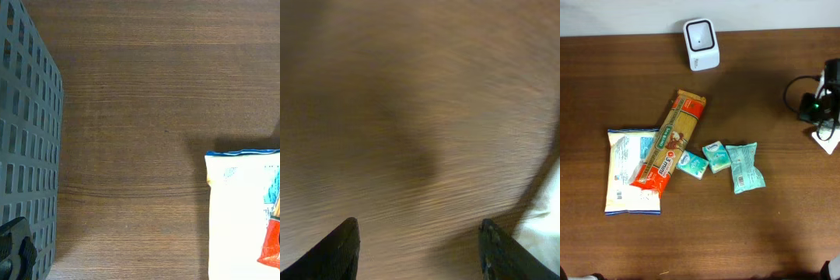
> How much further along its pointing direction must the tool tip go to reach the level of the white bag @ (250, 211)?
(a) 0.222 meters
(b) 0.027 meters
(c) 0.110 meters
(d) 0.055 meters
a
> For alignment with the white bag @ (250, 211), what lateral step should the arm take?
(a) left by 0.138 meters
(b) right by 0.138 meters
b
